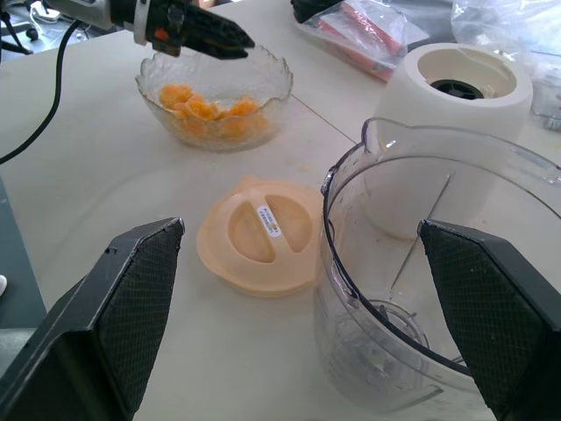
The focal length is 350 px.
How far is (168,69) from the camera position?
0.437 metres

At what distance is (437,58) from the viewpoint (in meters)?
0.303

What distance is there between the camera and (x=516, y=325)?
0.205 feet

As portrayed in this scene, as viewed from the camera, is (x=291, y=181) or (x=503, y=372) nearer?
(x=503, y=372)

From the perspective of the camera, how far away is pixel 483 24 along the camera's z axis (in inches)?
20.96

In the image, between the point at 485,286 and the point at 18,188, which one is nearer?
the point at 485,286

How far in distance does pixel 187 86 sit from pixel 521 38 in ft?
1.619

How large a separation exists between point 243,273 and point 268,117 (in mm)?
195

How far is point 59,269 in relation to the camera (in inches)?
12.75

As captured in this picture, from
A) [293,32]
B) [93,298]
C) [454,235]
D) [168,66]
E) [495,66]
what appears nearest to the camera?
[93,298]

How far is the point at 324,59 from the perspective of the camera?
0.557 metres

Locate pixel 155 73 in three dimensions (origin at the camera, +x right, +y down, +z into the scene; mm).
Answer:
(-148, -167, 421)

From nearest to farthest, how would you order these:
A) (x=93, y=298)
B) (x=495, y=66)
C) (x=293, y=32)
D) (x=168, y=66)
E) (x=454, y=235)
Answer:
(x=93, y=298), (x=454, y=235), (x=495, y=66), (x=168, y=66), (x=293, y=32)

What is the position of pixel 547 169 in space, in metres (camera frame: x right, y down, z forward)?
(0.132, -0.020, 0.167)

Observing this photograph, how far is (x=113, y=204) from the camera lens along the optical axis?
14.57 inches

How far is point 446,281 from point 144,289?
0.073m

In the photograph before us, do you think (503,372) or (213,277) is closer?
(503,372)

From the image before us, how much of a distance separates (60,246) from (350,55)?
485 millimetres

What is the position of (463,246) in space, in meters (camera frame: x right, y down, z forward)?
(0.043, 0.009, 0.080)

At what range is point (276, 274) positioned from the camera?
0.971ft

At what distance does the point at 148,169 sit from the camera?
401 mm

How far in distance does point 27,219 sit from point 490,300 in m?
0.419
